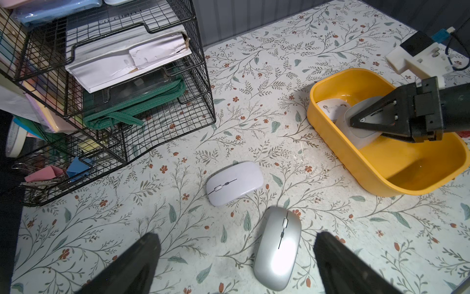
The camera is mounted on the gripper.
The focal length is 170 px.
which is further from the gripper's fingertips, the silver mouse at (x=278, y=247) or the storage box at (x=381, y=177)? give the object's name.
storage box

Does the gripper overshoot the flat white mouse at (x=233, y=183) with its fingertips when it advances 10 cm in its pointing direction? Reply YES or NO.
NO.

If the flat white mouse at (x=233, y=183) were picked up and set down at the storage box at (x=381, y=177), which way would it have moved across the image: left or right?
right

